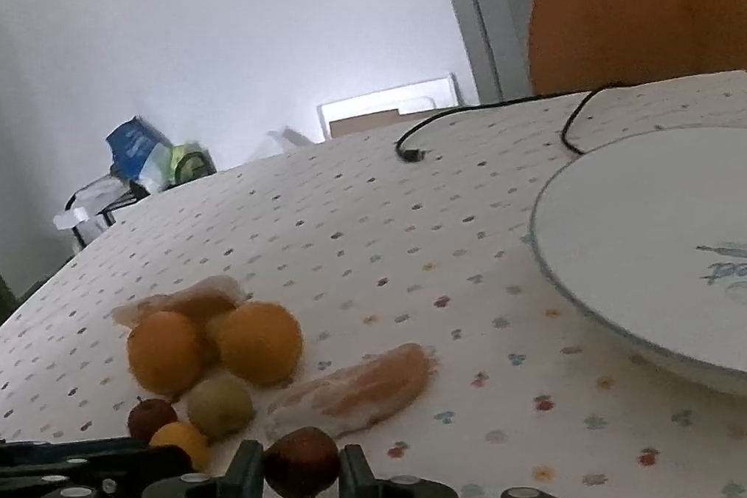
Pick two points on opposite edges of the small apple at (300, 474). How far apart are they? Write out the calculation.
True size: about 1.9 cm
Edges: (278, 494), (336, 444)
Size in pixels = sqrt((336 - 278)^2 + (494 - 444)^2) = 77 px
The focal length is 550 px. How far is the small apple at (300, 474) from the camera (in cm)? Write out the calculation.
Depth = focal length * true size / size in pixels = 550 * 1.9 / 77 = 13.6 cm
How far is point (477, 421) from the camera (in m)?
0.191
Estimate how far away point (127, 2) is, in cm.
166.1
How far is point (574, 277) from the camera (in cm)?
18.9
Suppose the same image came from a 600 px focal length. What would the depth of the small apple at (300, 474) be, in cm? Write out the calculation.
Depth = focal length * true size / size in pixels = 600 * 1.9 / 77 = 14.8 cm
